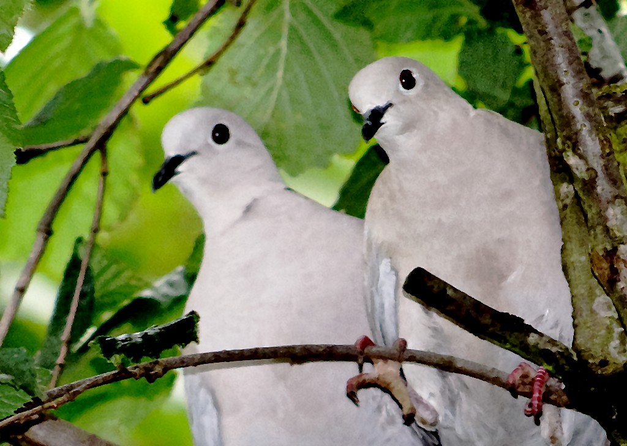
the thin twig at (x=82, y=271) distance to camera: 0.44 meters
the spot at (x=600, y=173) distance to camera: 0.33 meters
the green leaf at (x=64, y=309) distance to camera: 0.45 meters
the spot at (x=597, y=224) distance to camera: 0.33 meters
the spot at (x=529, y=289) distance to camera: 0.39 meters
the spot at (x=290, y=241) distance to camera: 0.43 meters
